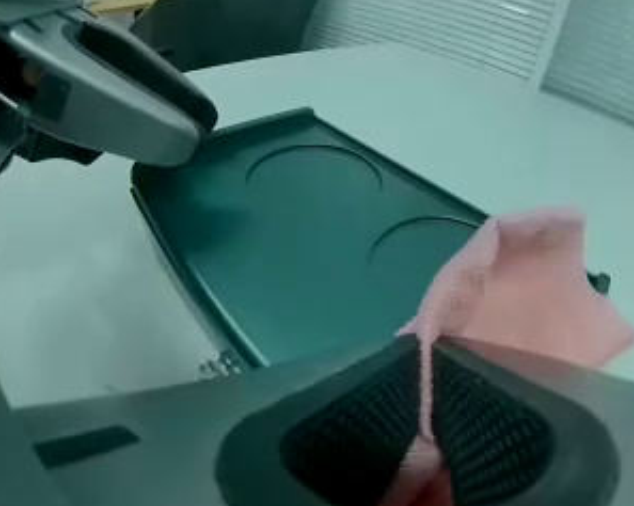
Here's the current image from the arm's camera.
What's the range from the camera to point (x=438, y=421)?
(A) 0.376 m (B) 0.058 m (C) 0.202 m (D) 0.108 m
-> (D)
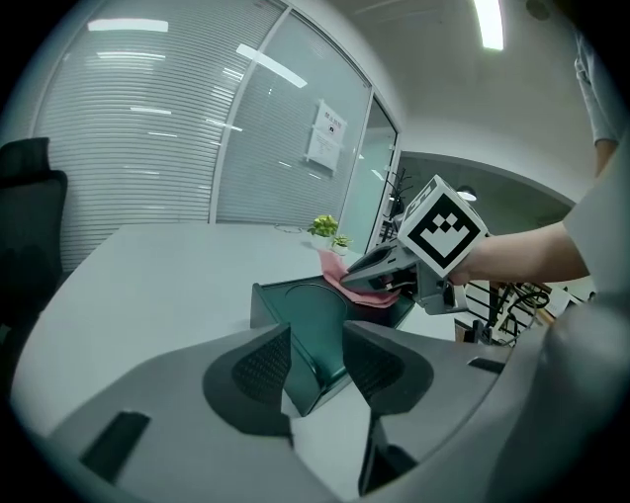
What's the range from the camera to the corner wall located at (x=314, y=379)?
(A) 0.059 m (B) 0.159 m (C) 0.096 m
-> (C)
